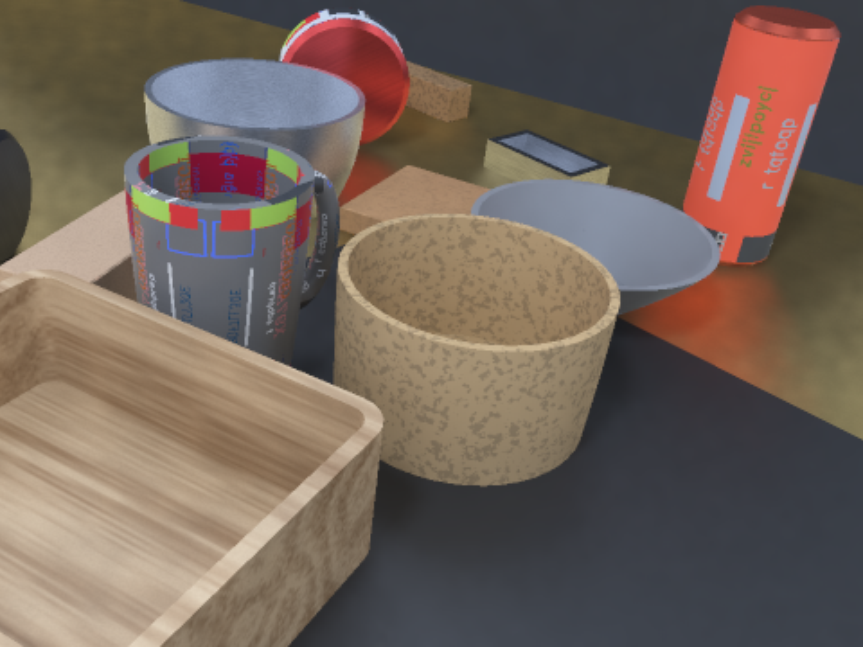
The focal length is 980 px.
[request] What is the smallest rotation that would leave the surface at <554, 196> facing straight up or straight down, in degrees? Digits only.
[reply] 50
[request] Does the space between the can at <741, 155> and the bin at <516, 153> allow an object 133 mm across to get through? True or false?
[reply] False
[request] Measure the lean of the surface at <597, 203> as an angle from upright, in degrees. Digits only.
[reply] 41
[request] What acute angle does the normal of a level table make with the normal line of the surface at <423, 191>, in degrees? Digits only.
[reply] 0
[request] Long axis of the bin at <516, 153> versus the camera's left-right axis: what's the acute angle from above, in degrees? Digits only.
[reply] 47
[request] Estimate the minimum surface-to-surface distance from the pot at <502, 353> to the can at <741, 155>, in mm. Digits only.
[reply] 160
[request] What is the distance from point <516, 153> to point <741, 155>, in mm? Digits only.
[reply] 150
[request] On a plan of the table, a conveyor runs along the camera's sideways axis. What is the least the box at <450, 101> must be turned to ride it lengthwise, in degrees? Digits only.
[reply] 42
